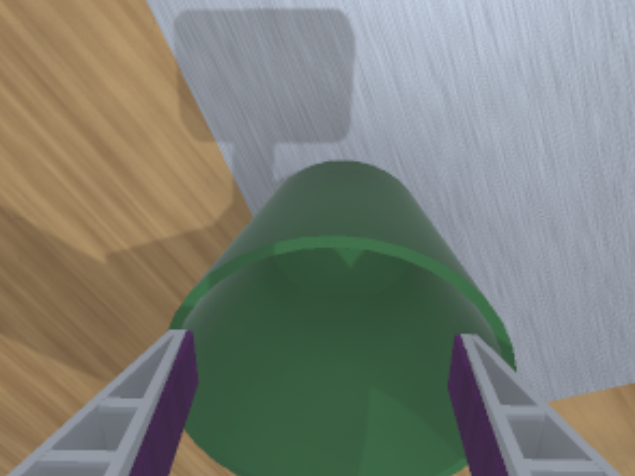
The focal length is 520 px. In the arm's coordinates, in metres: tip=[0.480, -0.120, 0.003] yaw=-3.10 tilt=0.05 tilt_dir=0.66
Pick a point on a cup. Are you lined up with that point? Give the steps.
Cup: pixel (334, 341)
Spot straight below the gripper: (336, 192)
Offset right in the image ≈ 0.001 m
Offset up in the image ≈ -0.053 m
Image right, in the arm's axes = (cos(yaw), sin(yaw)) = (cos(-3.10), sin(-3.10)) = (-0.999, -0.042)
Image up, in the arm's axes = (-sin(yaw), cos(yaw)) = (0.042, -0.999)
Move = offset right × image right + offset up × image up = 0.001 × (-0.999, -0.042) + (-0.053) × (0.042, -0.999) = (-0.003, 0.053) m
Target = tip + move = (0.480, -0.120) + (-0.003, 0.053) = (0.477, -0.067) m
Distance to move = √((-0.003)² + 0.053²) = 0.053 m
Lined up (within 0.02 m)? 0.053 ≥ 0.02, so no
